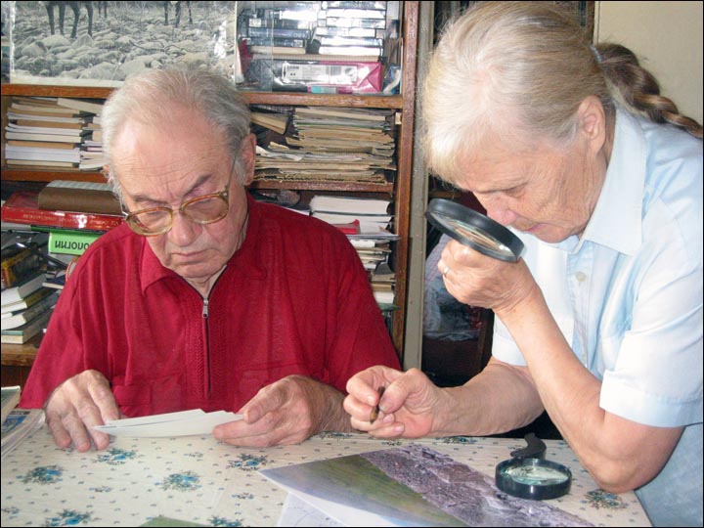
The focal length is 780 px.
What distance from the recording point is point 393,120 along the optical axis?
8.57ft

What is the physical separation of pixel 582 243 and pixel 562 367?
216 millimetres

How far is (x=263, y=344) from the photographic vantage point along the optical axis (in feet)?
5.77

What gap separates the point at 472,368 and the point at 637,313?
187cm

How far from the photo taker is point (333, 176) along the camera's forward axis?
2611 mm

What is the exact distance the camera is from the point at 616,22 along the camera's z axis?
9.12ft

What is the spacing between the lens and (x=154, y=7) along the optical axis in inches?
101

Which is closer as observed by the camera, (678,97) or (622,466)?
(622,466)

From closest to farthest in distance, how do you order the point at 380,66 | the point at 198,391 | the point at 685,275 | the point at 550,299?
1. the point at 685,275
2. the point at 550,299
3. the point at 198,391
4. the point at 380,66

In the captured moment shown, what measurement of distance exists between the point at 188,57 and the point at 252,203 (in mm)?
918

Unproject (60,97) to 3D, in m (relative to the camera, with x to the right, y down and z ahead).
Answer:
(-0.97, -0.56, 2.60)

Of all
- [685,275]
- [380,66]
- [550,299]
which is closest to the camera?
[685,275]

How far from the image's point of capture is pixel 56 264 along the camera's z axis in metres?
2.63

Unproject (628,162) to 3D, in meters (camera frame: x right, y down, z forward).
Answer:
(0.43, -0.16, 1.21)

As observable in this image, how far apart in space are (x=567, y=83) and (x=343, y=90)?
1473mm

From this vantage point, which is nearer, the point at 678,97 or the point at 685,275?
the point at 685,275

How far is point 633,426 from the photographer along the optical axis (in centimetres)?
115

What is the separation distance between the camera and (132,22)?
8.43ft

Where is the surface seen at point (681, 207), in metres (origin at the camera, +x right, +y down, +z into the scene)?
(0.48, -0.08, 1.15)

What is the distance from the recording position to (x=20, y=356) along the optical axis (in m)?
2.55

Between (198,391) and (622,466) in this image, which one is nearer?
(622,466)

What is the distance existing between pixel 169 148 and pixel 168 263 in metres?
0.26

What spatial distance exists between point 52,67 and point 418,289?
148 centimetres
